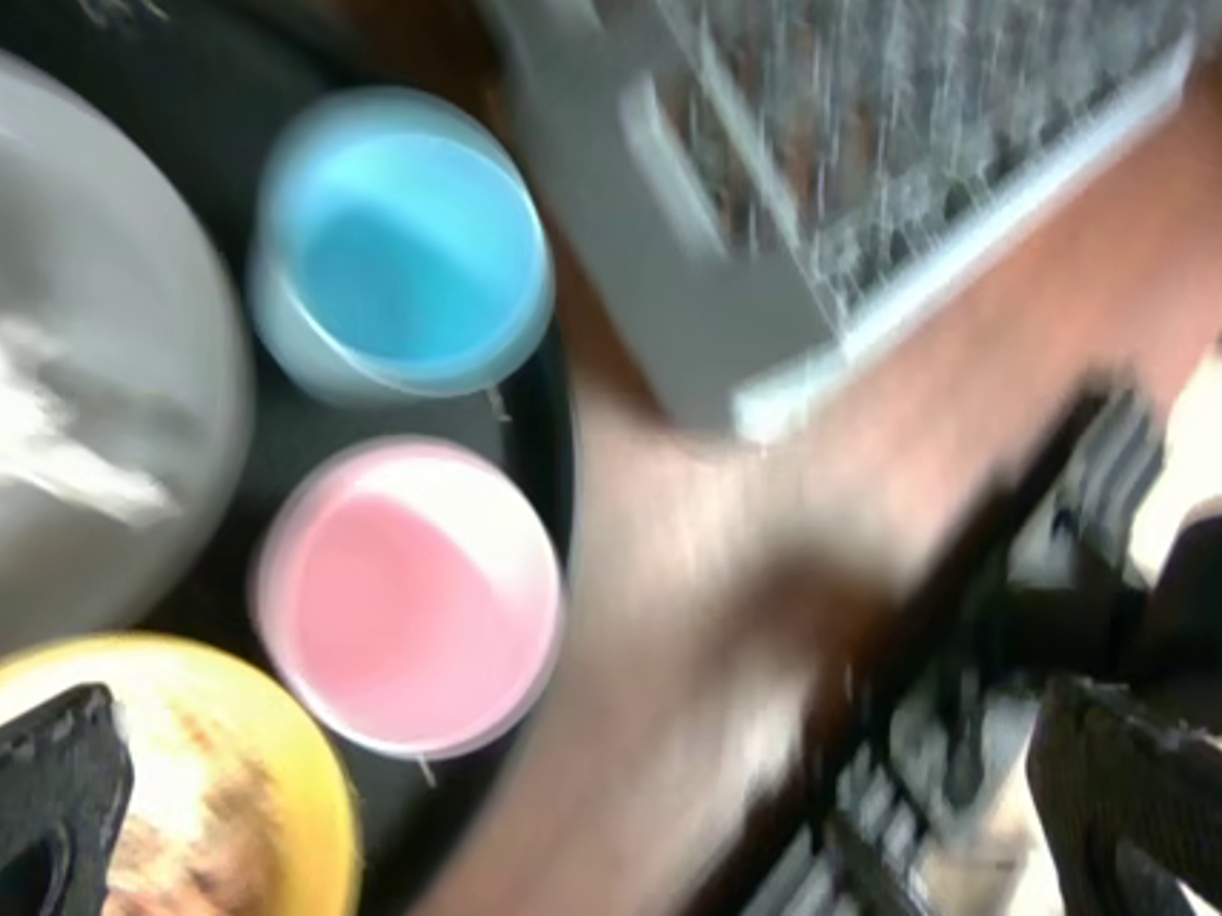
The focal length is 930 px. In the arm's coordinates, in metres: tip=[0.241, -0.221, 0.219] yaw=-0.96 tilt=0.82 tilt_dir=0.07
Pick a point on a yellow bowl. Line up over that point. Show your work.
Yellow bowl: pixel (178, 682)
Spot straight below the gripper: (231, 647)
Error right in the picture ≈ -0.018 m
Error up in the picture ≈ -0.008 m
Picture right, in the arm's axes = (cos(yaw), sin(yaw)) = (cos(-0.96), sin(-0.96)) = (0.574, -0.819)
Picture up, in the arm's axes = (-sin(yaw), cos(yaw)) = (0.819, 0.574)
Move = error right * picture right + error up * picture up = -0.018 * (0.574, -0.819) + (-0.008) * (0.819, 0.574) = (-0.017, 0.010) m
New position = tip + move = (0.241, -0.221) + (-0.017, 0.010) = (0.224, -0.211) m
Distance to move = sqrt((-0.017)^2 + 0.010^2) = 0.01972 m
Lined up already (within 0.02 m)? 0.01972 < 0.02, so yes
